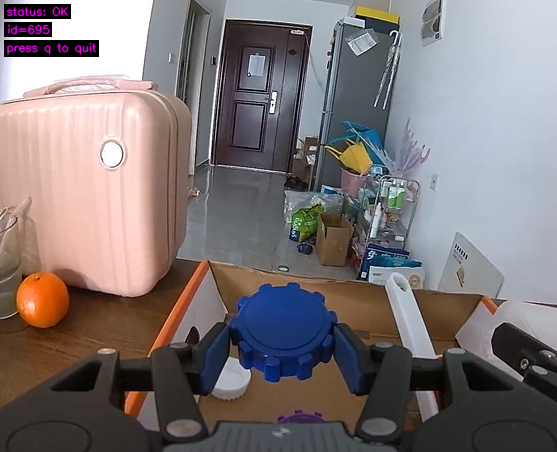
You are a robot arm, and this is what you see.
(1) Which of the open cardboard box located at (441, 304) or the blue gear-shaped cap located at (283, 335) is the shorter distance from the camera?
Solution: blue gear-shaped cap
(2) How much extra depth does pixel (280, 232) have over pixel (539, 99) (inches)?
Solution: 75.2
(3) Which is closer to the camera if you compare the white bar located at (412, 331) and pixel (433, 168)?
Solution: white bar located at (412, 331)
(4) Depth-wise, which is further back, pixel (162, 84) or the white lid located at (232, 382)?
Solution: pixel (162, 84)
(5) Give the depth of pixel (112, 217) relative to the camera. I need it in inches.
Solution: 12.5
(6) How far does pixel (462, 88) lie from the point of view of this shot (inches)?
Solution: 54.1
